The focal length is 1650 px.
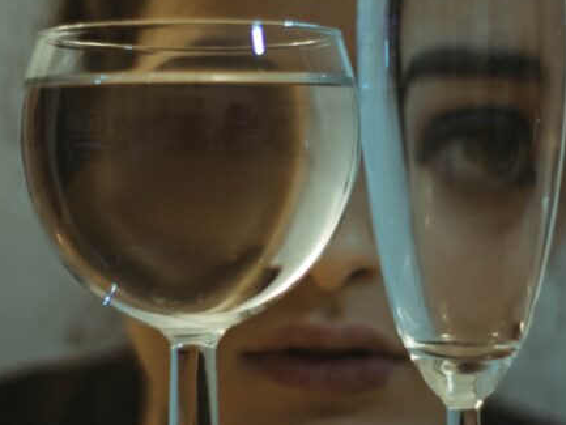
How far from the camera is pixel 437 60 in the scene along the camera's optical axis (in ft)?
2.00

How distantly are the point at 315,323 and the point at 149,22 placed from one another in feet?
1.53

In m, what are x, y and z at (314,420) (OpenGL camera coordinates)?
(0.02, -0.14, -1.09)

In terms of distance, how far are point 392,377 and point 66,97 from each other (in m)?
0.51

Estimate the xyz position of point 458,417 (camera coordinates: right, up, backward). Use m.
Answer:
(0.07, -0.08, -0.64)

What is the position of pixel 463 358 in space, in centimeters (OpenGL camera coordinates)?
(7, -6, -63)

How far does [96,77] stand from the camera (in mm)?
607

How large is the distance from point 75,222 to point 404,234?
0.12m

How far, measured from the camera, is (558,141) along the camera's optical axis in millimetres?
624

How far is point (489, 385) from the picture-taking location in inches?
24.9

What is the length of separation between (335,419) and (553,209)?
0.49 metres

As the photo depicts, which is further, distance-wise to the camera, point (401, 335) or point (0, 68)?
point (0, 68)

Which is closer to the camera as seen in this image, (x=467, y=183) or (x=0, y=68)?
(x=467, y=183)

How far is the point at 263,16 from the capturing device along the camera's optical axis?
106 centimetres

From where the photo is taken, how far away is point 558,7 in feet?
2.05

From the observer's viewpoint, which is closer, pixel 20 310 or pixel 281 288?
pixel 281 288

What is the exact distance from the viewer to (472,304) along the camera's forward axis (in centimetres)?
62

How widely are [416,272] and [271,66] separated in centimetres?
9

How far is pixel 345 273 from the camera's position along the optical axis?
39.7 inches

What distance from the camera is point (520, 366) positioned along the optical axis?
1.11 metres
